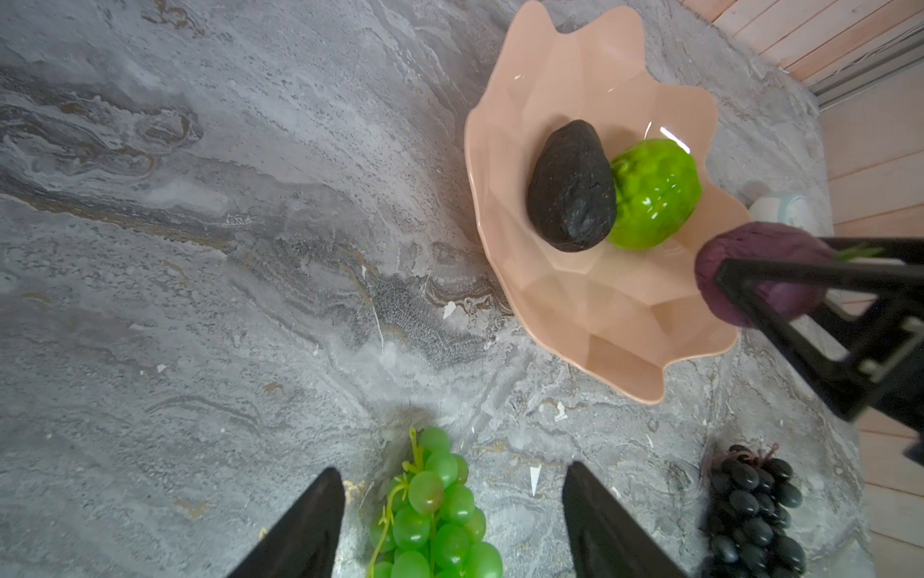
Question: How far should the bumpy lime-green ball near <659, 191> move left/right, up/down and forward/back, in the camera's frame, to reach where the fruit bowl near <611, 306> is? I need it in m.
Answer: left by 0.007 / down by 0.071 / forward by 0.049

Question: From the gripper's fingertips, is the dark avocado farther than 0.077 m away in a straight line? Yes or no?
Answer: yes

